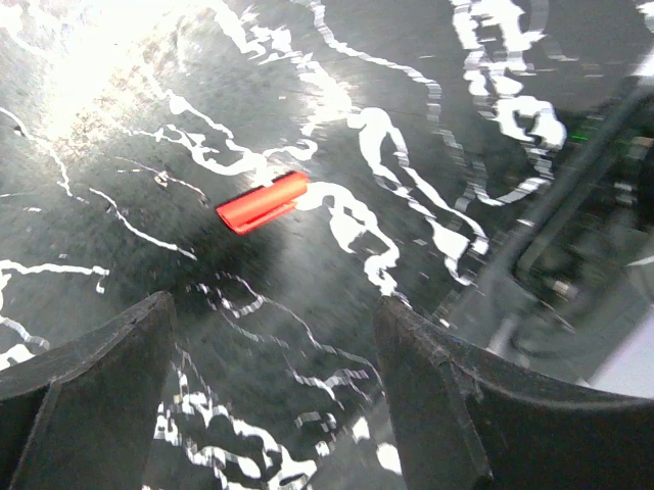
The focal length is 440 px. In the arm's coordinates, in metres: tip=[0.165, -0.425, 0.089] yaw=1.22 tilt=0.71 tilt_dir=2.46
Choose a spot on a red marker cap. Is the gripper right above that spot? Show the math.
Red marker cap: pixel (255, 208)
Spot straight below the gripper: (237, 259)
Gap right in the image ≈ 0.008 m
Gap up in the image ≈ 0.025 m
Image right, in the arm's axes = (cos(yaw), sin(yaw)) = (cos(1.22), sin(1.22)) = (0.344, 0.939)
Image up, in the arm's axes = (-sin(yaw), cos(yaw)) = (-0.939, 0.344)
Move = gap right × image right + gap up × image up = 0.008 × (0.344, 0.939) + 0.025 × (-0.939, 0.344) = (-0.021, 0.016) m
Target = tip + move = (0.165, -0.425) + (-0.021, 0.016) = (0.144, -0.409) m
Length of the move = √((-0.021)² + 0.016²) = 0.026 m
Lined up (within 0.02 m)? 0.026 ≥ 0.02, so no
